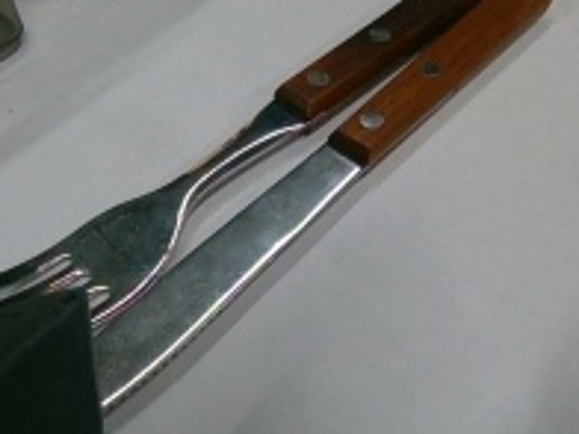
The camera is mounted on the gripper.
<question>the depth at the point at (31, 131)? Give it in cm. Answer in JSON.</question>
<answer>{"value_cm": 17.2}</answer>
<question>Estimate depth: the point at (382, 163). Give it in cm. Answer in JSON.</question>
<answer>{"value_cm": 16.5}</answer>
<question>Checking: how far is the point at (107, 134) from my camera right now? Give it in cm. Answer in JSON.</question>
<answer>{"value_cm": 17.2}</answer>
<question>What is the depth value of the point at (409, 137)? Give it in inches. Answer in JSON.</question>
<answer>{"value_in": 6.7}</answer>
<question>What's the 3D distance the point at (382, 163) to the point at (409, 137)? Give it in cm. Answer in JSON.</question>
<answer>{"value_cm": 1.2}</answer>
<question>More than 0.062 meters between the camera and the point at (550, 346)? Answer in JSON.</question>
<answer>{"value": true}</answer>
